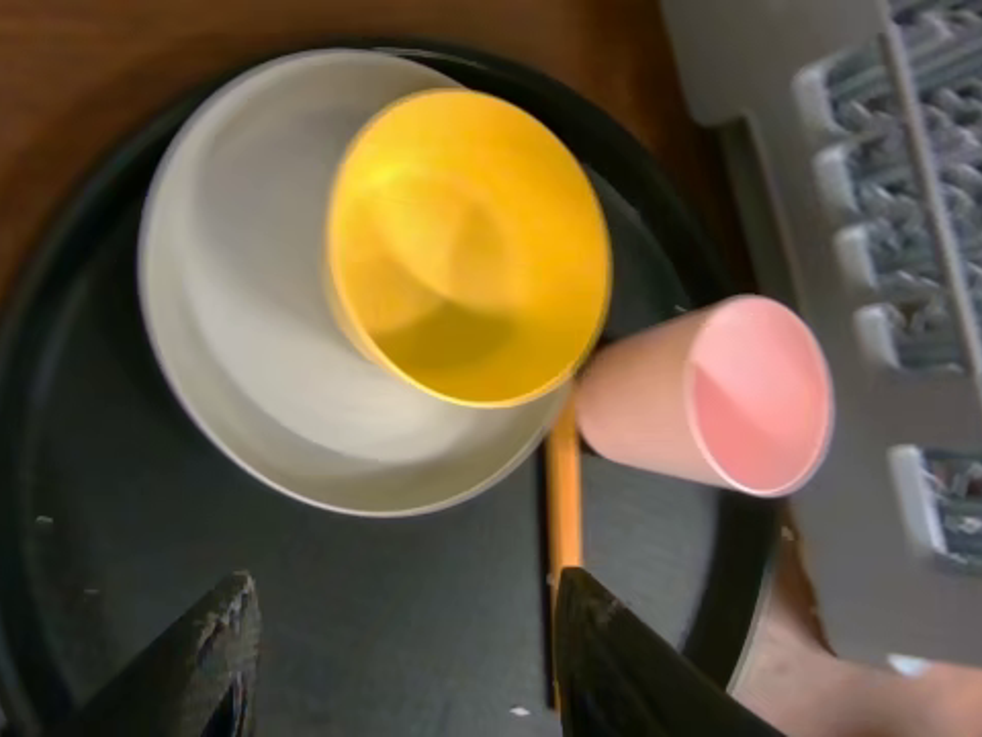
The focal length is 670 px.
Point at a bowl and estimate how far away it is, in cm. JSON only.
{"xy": [467, 226], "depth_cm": 30.0}
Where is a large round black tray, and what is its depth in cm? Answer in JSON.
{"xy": [117, 514], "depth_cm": 23.9}
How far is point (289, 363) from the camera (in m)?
0.268
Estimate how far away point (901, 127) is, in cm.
29.9
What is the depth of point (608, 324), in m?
0.334
